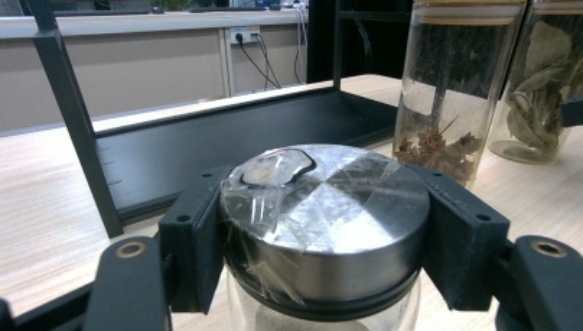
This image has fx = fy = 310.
### How much distance separates the camera from point column 119, row 159 (centimeters)?
32.0 centimetres.

### Give a pixel on any lid, and its distance along the optical axis in centimeters.
column 328, row 208, 6.4 centimetres

